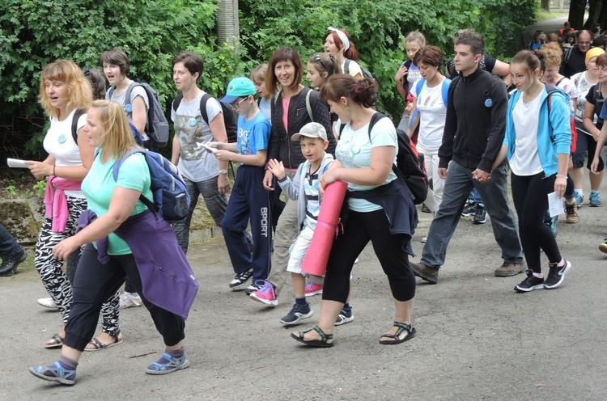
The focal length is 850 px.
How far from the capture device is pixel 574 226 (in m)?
9.20

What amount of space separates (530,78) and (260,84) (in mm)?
2161

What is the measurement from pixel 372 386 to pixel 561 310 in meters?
2.04

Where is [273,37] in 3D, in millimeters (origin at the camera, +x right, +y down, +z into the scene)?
(-397, -2132, 11094)

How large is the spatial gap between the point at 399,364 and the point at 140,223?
1.81 metres

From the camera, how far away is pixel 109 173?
4.89 meters

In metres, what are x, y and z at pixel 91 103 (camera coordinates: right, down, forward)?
(-1.46, -0.67, 5.82)

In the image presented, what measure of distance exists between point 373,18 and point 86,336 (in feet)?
28.1

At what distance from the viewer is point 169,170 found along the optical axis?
508 centimetres

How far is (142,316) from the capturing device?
6.48 metres

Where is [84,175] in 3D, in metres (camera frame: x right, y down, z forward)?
(-1.47, -0.17, 5.70)

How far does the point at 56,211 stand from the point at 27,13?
3.40 meters

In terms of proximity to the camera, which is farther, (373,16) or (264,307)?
(373,16)

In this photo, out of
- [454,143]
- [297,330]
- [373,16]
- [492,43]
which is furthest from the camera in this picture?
[492,43]

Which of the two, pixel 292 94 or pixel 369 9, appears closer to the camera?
pixel 292 94

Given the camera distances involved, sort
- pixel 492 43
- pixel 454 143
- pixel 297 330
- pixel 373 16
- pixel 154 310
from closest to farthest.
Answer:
pixel 154 310 → pixel 297 330 → pixel 454 143 → pixel 373 16 → pixel 492 43

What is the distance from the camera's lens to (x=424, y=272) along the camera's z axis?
7.23m

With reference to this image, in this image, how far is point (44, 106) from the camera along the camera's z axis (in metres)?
5.84

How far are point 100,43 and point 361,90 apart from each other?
173 inches

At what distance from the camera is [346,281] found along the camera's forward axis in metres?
5.55

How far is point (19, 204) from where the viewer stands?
8.61m

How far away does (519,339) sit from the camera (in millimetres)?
5641

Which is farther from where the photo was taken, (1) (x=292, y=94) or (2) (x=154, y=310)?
(1) (x=292, y=94)
